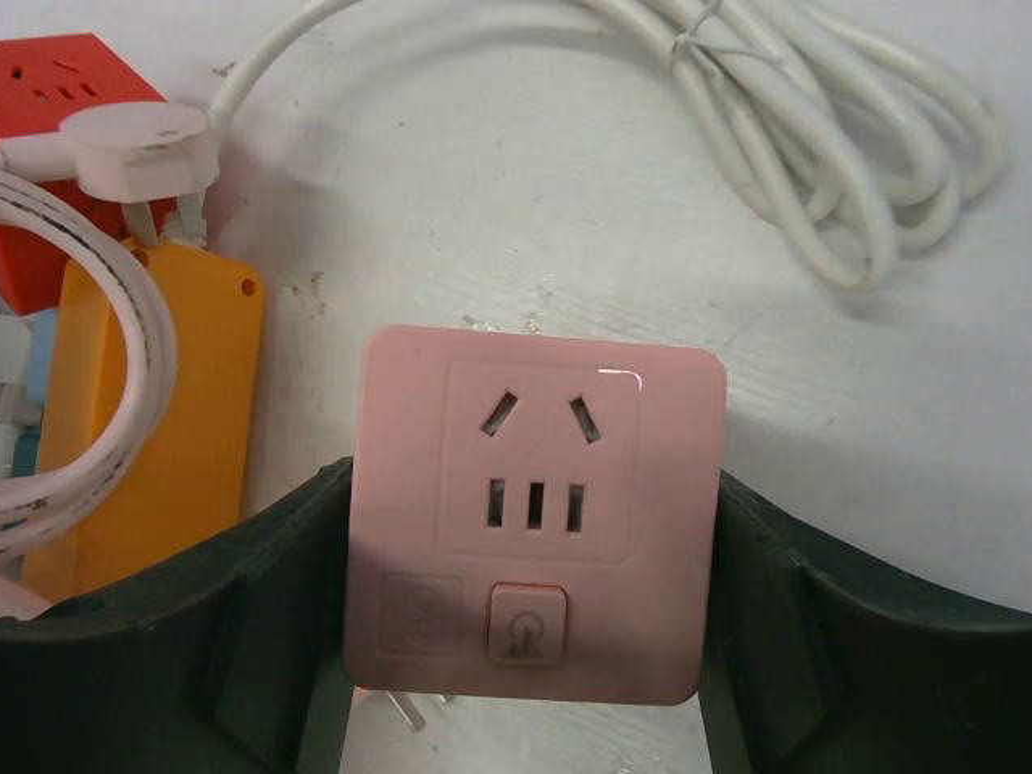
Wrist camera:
Which vertical direction in the frame gets the pink square socket over to the red cube at column 5, row 113? -> Up.
Judging by the photo, is the red cube at column 5, row 113 more to the left or more to the right than the pink square socket? -> Left.
Is the pink square socket too wide for fingers limited to a 0.024m opening? (yes/no) -> Yes.
